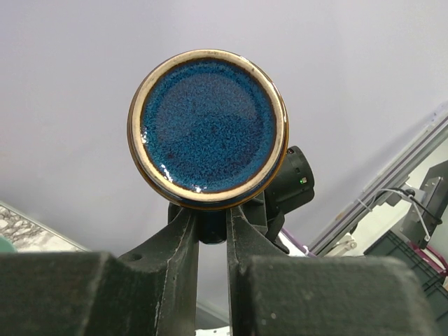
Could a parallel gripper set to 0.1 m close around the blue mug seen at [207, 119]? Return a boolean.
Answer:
true
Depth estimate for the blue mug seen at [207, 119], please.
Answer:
9.6 cm
